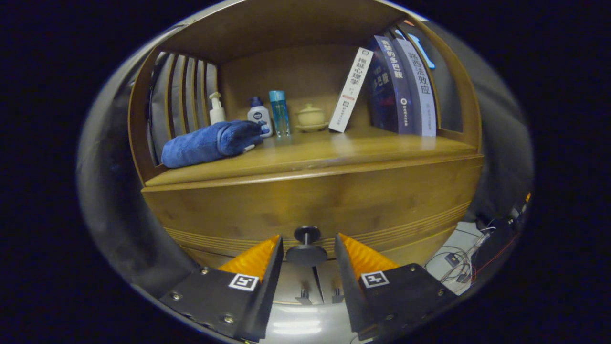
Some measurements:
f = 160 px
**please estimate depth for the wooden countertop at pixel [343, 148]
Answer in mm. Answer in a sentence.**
The camera is separated from the wooden countertop at pixel [343, 148] by 164 mm.

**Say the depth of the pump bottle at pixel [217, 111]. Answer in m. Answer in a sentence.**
The pump bottle at pixel [217, 111] is at a depth of 0.332 m.

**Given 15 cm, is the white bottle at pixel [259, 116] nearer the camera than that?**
Nope.

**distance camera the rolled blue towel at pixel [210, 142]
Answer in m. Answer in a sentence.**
From the lens, the rolled blue towel at pixel [210, 142] is about 0.179 m away.

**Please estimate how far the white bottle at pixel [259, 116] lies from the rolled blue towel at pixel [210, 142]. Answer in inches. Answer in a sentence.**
The real-world distance between the white bottle at pixel [259, 116] and the rolled blue towel at pixel [210, 142] is approximately 9.3 in.

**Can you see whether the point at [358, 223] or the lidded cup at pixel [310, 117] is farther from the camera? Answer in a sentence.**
Of the point at [358, 223] and the lidded cup at pixel [310, 117], the one sitting further away is the lidded cup at pixel [310, 117].

